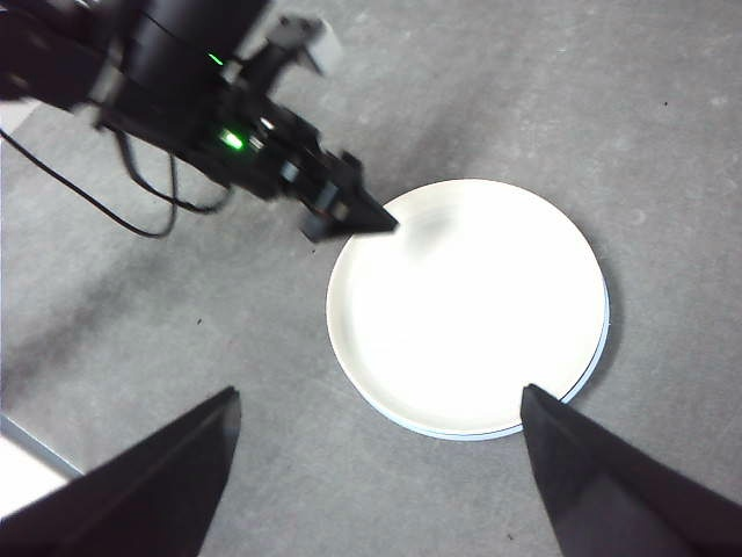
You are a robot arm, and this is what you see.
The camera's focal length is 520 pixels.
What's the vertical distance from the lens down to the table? The camera is at 0.373 metres.
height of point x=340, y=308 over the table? Its height is 0.017 metres.
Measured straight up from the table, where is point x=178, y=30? Its height is 0.237 metres.
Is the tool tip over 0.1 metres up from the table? Yes.
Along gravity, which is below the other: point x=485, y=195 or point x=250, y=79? It's point x=485, y=195.
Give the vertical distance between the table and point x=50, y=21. It's 0.263 metres up.
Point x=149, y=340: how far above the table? It's 0.000 metres up.
